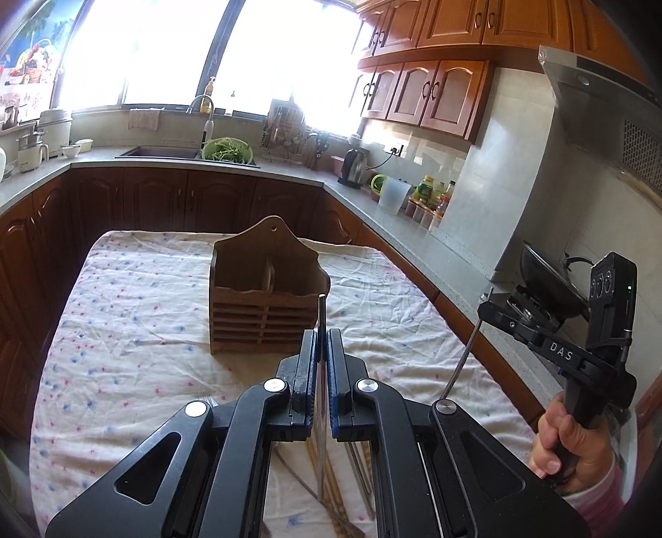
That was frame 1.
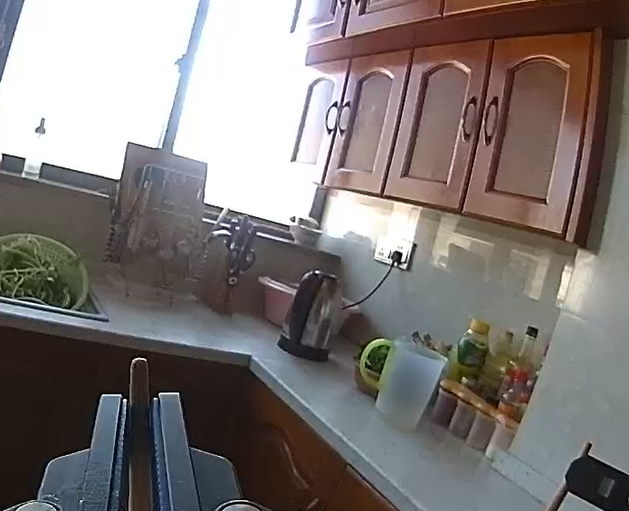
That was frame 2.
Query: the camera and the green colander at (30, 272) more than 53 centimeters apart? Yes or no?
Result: Yes
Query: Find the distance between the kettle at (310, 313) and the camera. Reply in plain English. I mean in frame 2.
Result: Roughly 145.3 centimeters from the viewpoint.
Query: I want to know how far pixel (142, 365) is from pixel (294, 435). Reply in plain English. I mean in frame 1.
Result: Straight line: 30.7 centimeters.
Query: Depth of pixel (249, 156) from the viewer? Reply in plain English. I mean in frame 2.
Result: About 202.4 centimeters from the camera.
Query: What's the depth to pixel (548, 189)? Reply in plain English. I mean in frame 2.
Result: It's about 104.1 centimeters away.
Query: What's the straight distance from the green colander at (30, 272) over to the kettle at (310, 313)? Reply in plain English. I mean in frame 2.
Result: It's about 72.7 centimeters.
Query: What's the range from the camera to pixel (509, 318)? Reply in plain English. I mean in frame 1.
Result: 17.0 centimeters.
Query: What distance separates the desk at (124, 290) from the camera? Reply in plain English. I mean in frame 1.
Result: Roughly 35.2 centimeters.
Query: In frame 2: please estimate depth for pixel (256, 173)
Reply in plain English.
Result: Pixel (256, 173) sits about 204.7 centimeters away.
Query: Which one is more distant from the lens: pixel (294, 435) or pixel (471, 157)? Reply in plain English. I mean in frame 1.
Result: Pixel (471, 157) sits farther back.
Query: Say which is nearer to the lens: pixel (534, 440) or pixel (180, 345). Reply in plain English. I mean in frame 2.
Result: Pixel (534, 440) is nearer the lens.
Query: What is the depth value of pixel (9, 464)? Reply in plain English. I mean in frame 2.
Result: It's 107.8 centimeters away.
